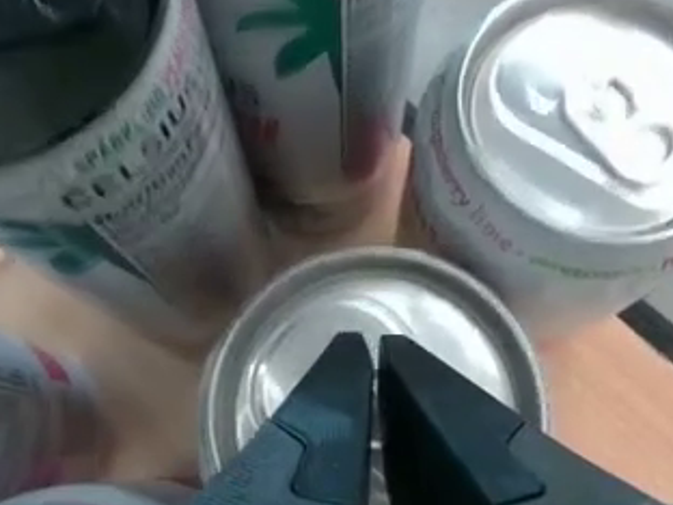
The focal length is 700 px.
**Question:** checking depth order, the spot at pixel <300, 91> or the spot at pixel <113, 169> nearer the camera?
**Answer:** the spot at pixel <113, 169>

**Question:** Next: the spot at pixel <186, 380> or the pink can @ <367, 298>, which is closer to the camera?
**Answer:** the pink can @ <367, 298>

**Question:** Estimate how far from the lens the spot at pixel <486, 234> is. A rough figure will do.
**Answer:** ~13 centimetres

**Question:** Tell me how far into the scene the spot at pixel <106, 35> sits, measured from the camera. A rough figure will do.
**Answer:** ~10 centimetres

